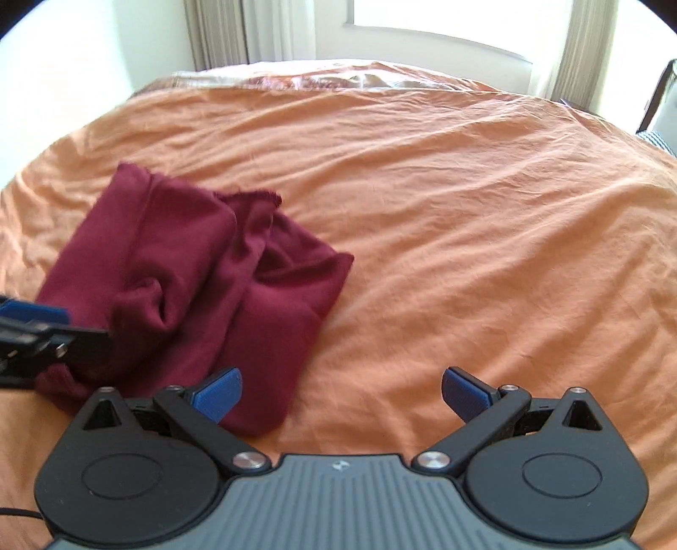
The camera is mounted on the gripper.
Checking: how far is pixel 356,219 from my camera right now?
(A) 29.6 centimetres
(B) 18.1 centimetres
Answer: A
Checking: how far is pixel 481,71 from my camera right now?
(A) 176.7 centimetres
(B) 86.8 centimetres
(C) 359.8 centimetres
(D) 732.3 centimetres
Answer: A
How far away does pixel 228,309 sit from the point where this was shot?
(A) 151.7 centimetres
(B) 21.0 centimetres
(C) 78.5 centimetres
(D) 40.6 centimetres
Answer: B
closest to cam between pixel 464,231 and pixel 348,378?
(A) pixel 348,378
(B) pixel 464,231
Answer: A
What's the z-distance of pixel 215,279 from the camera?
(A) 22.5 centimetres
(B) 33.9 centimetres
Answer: A
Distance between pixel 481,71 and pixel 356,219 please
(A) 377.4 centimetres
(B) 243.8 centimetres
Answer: B
